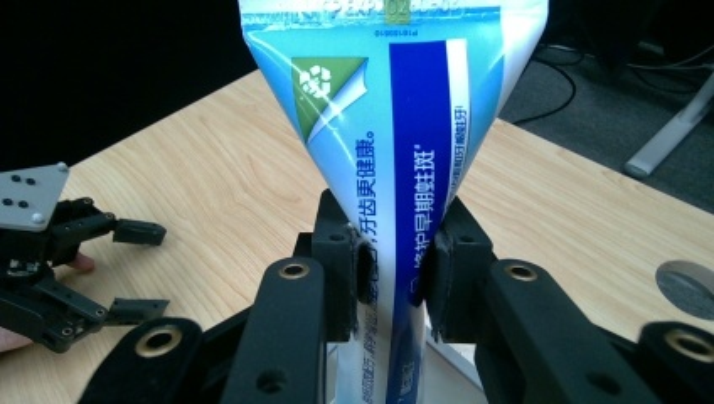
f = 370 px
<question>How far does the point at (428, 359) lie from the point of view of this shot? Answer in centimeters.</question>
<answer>16.9 centimetres</answer>
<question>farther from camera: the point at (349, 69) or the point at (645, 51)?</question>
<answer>The point at (645, 51)</answer>
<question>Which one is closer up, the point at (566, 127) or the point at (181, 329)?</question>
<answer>The point at (181, 329)</answer>
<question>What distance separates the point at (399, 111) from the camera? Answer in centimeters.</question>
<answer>7.4 centimetres</answer>
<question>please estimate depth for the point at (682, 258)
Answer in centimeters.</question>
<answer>29.0 centimetres</answer>
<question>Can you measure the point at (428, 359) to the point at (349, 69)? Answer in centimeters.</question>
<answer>14.3 centimetres</answer>
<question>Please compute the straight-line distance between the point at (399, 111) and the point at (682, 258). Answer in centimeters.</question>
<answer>33.8 centimetres</answer>
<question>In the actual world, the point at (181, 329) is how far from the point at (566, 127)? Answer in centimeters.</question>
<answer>150.2 centimetres</answer>
